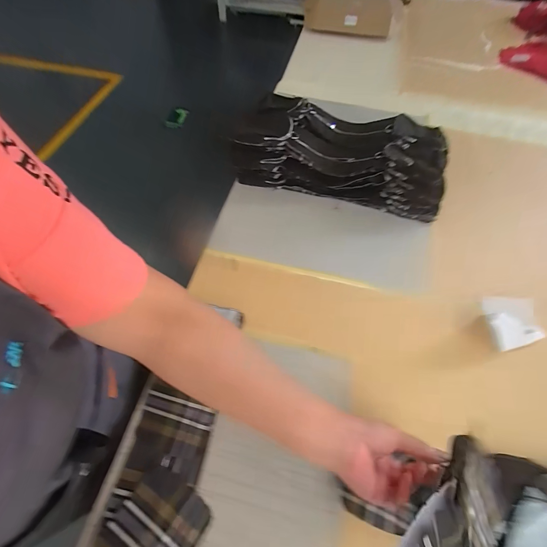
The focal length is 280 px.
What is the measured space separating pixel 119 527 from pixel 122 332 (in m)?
0.34

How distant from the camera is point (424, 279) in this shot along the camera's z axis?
65.7cm

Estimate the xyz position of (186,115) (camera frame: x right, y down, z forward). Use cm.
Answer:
(-60.6, -110.0, 197.2)

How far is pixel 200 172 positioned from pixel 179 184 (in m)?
0.24

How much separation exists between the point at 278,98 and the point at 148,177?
66.13 inches

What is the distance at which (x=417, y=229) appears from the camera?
0.70 meters

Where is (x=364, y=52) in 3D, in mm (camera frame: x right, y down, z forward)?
(318, -771, 987)

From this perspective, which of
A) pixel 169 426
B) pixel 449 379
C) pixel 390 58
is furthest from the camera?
pixel 390 58

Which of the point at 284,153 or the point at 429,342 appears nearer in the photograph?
the point at 429,342

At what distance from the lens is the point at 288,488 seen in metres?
0.45

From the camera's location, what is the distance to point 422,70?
0.98 m

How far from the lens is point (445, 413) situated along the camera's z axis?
55.4cm

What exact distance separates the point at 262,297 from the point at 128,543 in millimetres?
424

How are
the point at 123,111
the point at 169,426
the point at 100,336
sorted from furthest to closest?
the point at 123,111 → the point at 169,426 → the point at 100,336

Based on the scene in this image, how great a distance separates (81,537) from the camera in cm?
40.4

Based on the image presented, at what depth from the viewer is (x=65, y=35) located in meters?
1.48

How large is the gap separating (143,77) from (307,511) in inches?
85.14

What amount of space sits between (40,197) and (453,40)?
157.0cm

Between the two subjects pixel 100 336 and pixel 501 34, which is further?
pixel 501 34

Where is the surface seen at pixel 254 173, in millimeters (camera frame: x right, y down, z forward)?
(-49, -260, 732)

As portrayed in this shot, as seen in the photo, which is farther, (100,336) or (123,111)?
(123,111)

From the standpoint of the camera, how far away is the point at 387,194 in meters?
0.71

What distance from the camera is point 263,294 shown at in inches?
24.15
